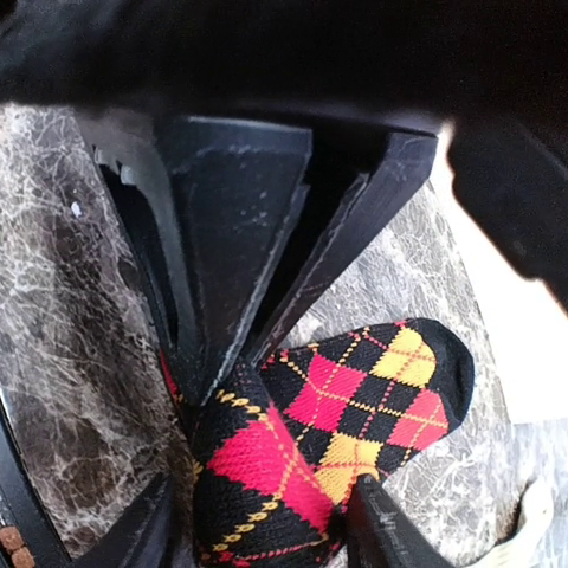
How far do the arm's fingertips sit from the argyle sock seen at (337, 408) in meters? Just the number. 0.080
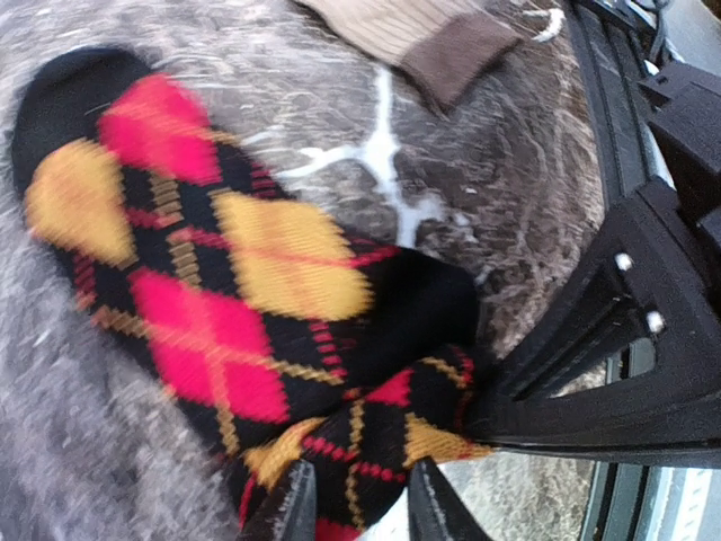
How far do the arm's fingertips sit from the tan ribbed sock seen at (444, 42) in meters? Just the number. 0.167
